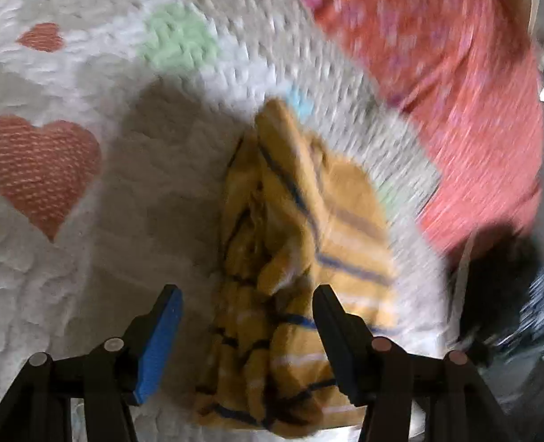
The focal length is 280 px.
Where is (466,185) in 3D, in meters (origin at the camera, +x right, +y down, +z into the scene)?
(0.513, -0.088, 0.586)

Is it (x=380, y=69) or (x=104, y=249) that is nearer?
(x=104, y=249)

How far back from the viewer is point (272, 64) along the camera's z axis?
0.298 m

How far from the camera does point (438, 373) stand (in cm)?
6.5

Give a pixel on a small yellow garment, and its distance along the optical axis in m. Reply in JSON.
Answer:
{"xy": [295, 230], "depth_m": 0.162}

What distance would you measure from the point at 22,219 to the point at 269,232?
15.6 cm

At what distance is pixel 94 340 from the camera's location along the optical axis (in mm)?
118

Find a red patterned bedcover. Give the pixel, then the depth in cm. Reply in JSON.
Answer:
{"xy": [407, 6], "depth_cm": 25.4}

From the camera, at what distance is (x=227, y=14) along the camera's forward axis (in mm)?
241

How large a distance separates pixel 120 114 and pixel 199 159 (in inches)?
3.32

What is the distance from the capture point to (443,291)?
2.612ft

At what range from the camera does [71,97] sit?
16.4 centimetres

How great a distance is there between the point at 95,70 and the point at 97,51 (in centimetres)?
2.3

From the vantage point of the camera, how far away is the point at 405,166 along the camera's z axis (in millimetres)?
460

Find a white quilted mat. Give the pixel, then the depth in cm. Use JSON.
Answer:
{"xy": [27, 297], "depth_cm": 10.0}

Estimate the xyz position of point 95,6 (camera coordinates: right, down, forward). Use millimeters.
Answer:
(-169, -216, 169)

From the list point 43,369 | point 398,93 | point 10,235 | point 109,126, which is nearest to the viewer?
point 43,369

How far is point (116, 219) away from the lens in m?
0.165

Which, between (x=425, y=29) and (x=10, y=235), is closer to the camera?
(x=10, y=235)

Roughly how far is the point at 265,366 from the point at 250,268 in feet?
0.215
